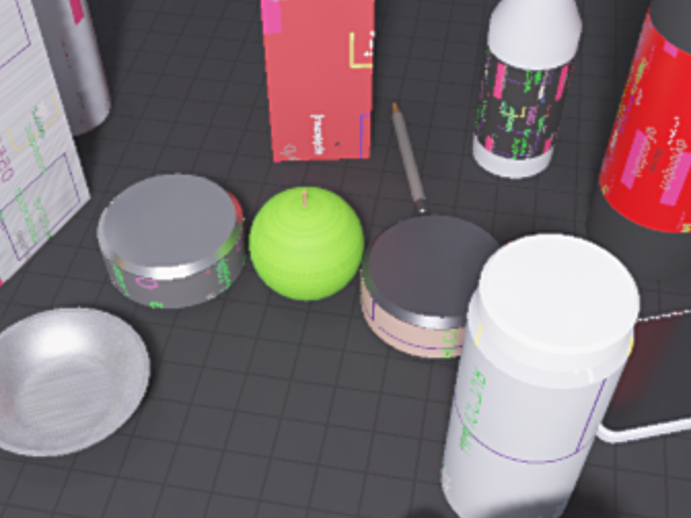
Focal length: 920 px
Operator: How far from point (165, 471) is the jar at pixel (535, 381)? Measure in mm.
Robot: 214
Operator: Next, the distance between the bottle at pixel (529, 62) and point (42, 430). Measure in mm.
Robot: 343
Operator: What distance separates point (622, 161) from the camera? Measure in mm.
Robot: 517
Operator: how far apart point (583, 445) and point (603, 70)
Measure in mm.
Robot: 384
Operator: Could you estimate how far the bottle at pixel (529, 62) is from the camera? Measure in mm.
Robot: 549
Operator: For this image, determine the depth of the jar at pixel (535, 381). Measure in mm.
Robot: 341
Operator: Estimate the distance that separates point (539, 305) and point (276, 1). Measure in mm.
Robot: 277
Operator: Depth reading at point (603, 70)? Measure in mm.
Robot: 690
